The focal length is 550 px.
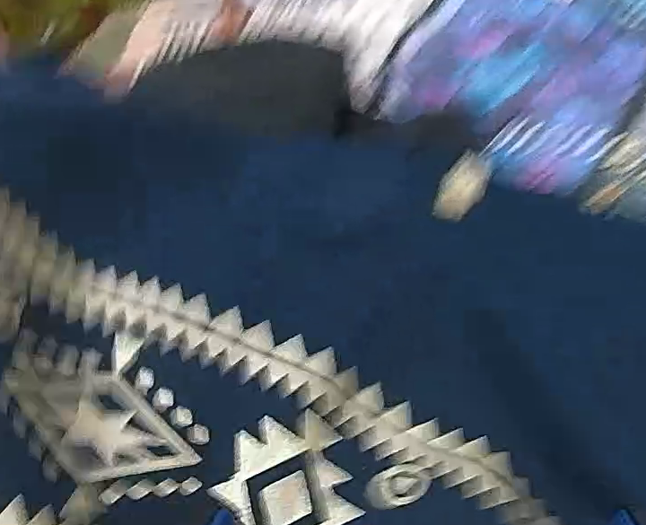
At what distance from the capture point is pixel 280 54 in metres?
0.379

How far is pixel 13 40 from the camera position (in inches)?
54.90

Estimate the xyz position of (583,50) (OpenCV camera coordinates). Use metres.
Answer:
(0.193, -0.176, 0.381)

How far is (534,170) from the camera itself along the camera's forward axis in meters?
0.278

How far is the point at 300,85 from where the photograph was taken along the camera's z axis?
0.363 meters

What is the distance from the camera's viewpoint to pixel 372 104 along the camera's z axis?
0.391 meters

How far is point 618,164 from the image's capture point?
0.843 ft

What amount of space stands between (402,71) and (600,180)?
20.2cm

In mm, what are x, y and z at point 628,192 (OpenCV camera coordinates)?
(146, -40, 241)

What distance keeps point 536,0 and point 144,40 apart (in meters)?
0.683

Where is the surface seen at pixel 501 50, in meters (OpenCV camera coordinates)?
(0.127, -0.167, 0.388)

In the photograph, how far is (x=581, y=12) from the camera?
0.397 metres

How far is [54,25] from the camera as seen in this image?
1.306 metres

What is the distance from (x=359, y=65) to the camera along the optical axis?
0.407 meters
